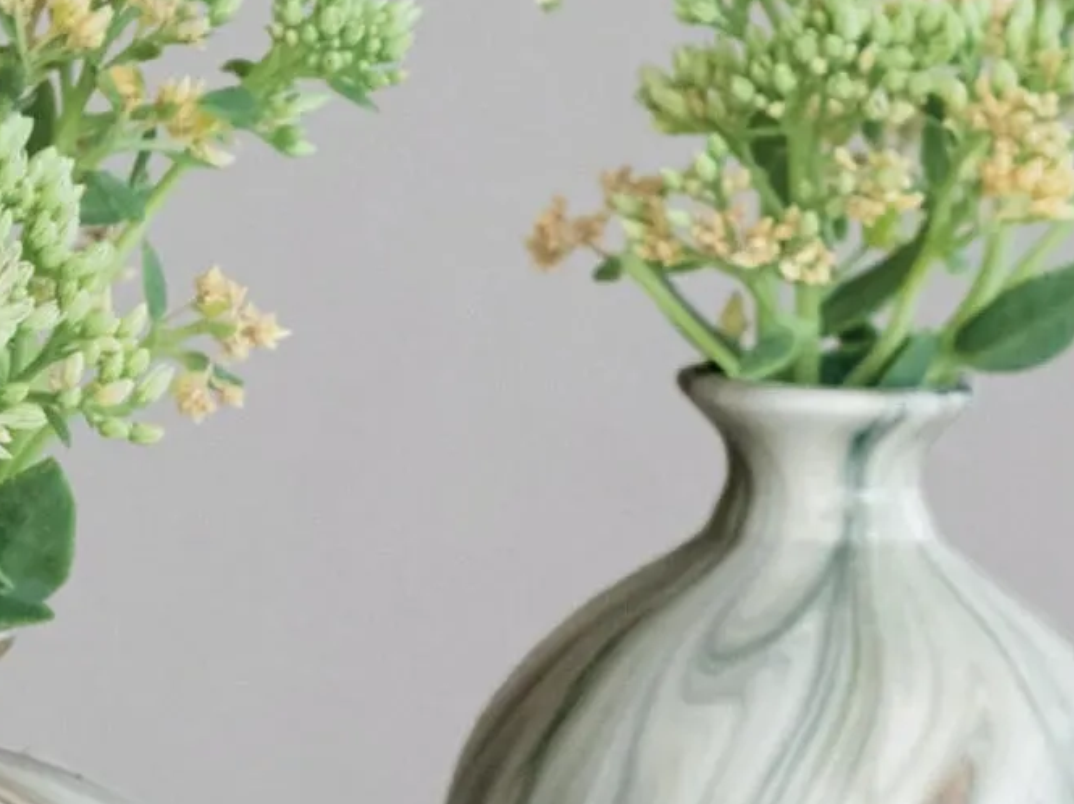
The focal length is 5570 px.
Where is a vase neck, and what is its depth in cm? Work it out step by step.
Location: (822, 459)
Edges: (724, 448), (924, 472)
Size in the image = √((924 − 724)² + (472 − 448)²) = 201 px
Real size ≈ 2.8 cm
Distance from the camera = focal length × real size / size in the image = 5570 × 2.8 / 201 = 77.6 cm
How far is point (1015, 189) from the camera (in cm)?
73.1
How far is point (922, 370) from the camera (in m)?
0.763
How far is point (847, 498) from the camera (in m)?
0.756
